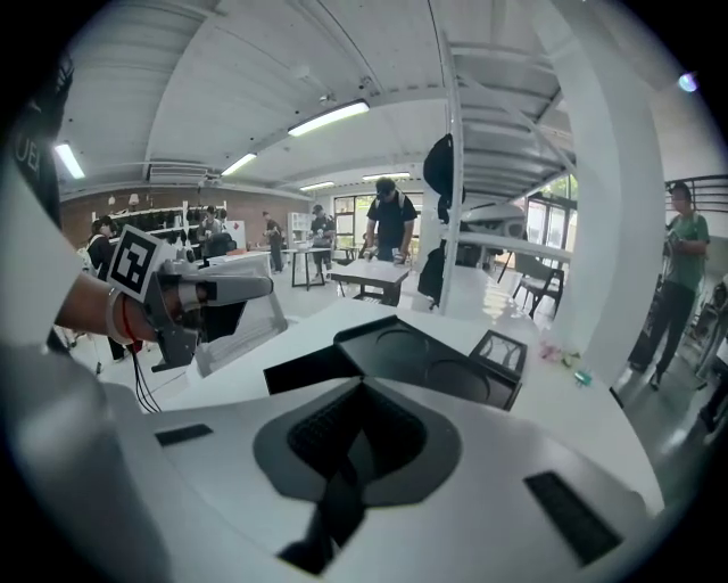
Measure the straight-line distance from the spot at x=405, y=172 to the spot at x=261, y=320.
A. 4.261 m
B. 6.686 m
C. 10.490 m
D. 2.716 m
A.
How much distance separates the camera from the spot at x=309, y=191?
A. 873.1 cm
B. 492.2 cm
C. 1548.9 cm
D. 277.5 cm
B.
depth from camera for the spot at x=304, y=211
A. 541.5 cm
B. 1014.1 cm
A.
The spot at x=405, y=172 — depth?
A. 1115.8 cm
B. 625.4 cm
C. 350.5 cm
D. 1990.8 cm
C.
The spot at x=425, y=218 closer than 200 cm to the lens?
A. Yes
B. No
B.
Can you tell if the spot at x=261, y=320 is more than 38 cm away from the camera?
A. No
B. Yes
B.
